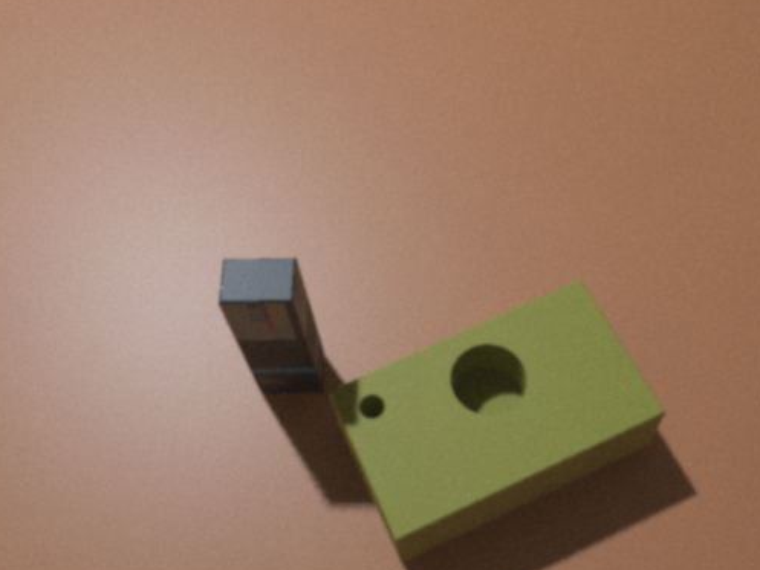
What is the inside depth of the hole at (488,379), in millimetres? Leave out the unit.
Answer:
19
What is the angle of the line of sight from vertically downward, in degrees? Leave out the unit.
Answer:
28
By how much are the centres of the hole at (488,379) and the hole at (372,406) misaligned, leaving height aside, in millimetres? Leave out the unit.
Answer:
38
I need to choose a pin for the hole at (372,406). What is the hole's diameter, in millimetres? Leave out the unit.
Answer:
8
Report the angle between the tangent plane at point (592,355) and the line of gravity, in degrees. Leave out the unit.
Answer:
90
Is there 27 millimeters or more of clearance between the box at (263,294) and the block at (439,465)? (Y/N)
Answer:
N
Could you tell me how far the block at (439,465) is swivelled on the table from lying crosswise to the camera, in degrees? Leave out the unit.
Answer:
24
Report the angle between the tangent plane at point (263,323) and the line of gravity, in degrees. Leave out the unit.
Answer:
0
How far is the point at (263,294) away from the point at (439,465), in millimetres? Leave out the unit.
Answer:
75
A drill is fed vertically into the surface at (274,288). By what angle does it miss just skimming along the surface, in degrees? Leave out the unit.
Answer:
90
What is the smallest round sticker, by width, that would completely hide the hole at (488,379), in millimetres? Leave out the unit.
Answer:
24
